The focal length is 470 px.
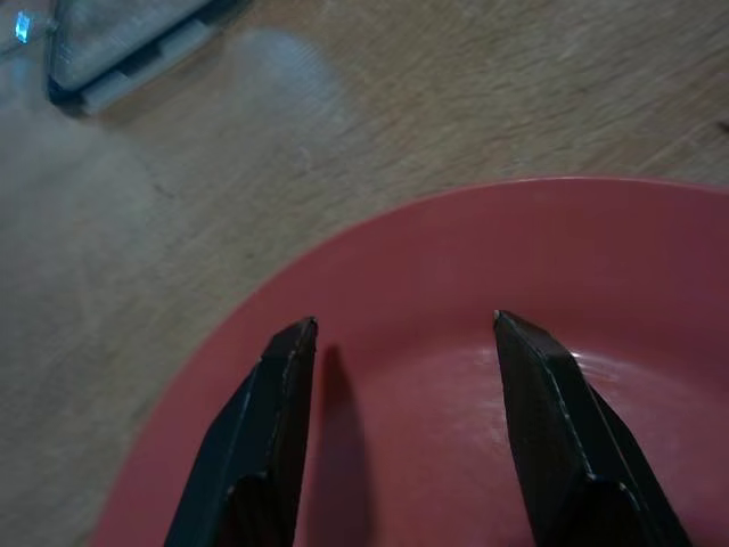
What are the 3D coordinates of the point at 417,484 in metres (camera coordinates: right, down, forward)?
(0.011, 0.048, 0.106)

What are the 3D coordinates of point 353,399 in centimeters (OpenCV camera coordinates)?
(-0.4, 3.3, 12.0)

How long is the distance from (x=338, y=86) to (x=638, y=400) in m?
0.145

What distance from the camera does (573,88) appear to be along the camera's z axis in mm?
137

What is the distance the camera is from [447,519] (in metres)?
0.100

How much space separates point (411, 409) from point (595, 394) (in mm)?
49

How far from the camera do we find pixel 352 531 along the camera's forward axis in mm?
106

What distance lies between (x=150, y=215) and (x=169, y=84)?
0.252ft

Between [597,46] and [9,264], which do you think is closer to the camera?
[597,46]

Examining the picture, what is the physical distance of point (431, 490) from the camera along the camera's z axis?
104 mm

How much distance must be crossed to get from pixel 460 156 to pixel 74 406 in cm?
15.6

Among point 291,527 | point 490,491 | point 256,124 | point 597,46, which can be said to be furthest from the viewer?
point 256,124

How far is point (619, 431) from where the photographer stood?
2.72 inches

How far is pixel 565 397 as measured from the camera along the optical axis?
0.073 meters

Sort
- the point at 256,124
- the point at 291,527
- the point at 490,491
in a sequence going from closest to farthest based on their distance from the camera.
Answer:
the point at 291,527
the point at 490,491
the point at 256,124

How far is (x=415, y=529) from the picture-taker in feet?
0.334

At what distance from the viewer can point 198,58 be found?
22.5cm

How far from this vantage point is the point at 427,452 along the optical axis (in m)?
0.108

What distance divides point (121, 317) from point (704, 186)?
0.607 feet

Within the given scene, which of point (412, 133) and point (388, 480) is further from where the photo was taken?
point (412, 133)

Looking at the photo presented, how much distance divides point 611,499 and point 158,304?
5.98 inches

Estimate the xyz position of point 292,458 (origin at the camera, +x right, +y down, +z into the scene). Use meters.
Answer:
(-0.013, 0.032, 0.079)

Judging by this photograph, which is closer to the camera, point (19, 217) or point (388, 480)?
point (388, 480)
